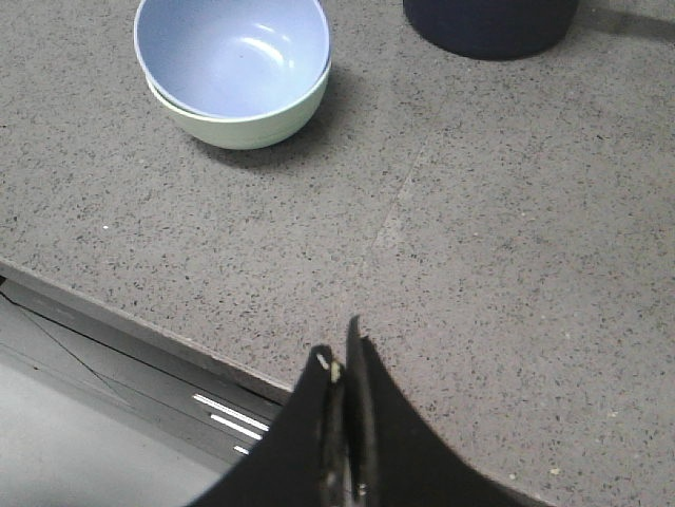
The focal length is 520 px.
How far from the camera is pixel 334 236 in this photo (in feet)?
1.17

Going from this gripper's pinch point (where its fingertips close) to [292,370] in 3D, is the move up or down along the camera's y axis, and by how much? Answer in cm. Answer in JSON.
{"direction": "down", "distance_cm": 4.4}

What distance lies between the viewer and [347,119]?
0.42 meters

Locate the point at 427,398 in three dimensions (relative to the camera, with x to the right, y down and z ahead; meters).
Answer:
(0.053, 0.089, 0.294)

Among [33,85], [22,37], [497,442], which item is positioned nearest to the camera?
[497,442]

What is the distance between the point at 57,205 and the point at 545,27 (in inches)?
15.99

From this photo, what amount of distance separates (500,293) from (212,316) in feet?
0.60

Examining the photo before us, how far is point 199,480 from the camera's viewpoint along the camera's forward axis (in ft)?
3.57

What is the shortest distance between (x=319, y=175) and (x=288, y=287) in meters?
0.10

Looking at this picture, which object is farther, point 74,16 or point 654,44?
point 74,16

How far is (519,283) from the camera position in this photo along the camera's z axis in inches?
13.12

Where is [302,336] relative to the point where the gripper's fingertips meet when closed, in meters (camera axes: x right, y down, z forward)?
(-0.023, 0.026, 0.201)

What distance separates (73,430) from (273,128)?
3.512ft

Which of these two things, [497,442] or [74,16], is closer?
[497,442]

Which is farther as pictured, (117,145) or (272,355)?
(117,145)

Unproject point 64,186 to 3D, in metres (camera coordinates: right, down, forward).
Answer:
(-0.199, -0.040, 0.386)

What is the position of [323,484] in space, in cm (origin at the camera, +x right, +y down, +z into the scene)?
(-0.1, 3.1, 6.6)

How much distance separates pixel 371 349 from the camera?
0.11 m

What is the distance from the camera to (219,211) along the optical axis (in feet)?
1.21

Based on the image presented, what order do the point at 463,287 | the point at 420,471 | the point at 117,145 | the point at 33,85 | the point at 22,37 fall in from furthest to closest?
the point at 22,37
the point at 33,85
the point at 117,145
the point at 463,287
the point at 420,471

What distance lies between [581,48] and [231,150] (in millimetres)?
316

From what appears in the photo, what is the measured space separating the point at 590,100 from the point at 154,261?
0.36m

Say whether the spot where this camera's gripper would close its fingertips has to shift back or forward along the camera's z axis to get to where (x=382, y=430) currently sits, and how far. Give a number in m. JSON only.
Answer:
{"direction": "back", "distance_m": 0.038}

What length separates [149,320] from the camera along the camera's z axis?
1.067 feet

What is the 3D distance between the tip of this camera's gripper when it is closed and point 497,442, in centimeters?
20.0

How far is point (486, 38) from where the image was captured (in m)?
0.44

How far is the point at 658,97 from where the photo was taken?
42.2 cm
